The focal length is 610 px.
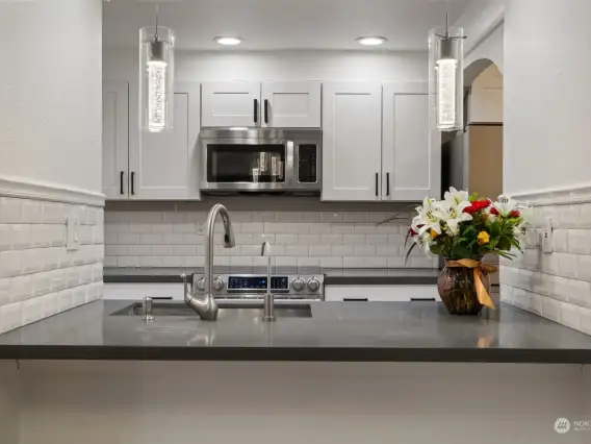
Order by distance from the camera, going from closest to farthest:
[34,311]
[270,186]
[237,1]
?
[34,311] < [237,1] < [270,186]

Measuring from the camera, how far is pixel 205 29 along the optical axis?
3784 mm

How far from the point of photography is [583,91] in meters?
1.73

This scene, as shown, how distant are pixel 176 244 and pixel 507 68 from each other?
280cm

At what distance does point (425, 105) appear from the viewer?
419 centimetres

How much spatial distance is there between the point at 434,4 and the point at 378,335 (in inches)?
90.4

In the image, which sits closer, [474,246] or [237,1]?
[474,246]

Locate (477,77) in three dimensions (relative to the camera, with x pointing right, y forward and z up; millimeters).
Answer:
(1217, 4103, 966)

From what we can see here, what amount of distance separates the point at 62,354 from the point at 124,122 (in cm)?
290

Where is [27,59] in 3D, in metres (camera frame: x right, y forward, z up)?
(-0.79, 1.80, 0.47)

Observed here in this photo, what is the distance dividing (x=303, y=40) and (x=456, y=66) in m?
2.07

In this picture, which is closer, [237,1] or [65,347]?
[65,347]

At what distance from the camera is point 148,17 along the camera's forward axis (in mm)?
3581

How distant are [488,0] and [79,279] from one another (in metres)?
2.43

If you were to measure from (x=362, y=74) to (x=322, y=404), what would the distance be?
9.69 ft

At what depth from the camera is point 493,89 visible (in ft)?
13.5

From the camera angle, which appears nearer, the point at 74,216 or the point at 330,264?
the point at 74,216

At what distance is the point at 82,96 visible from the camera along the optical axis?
7.47ft

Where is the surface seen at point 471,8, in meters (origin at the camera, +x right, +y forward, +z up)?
(0.97, 3.36, 1.17)

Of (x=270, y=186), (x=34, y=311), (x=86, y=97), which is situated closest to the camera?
(x=34, y=311)

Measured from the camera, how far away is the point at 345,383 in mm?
1736

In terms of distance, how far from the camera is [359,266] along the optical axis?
449 centimetres

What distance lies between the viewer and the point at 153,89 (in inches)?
87.3
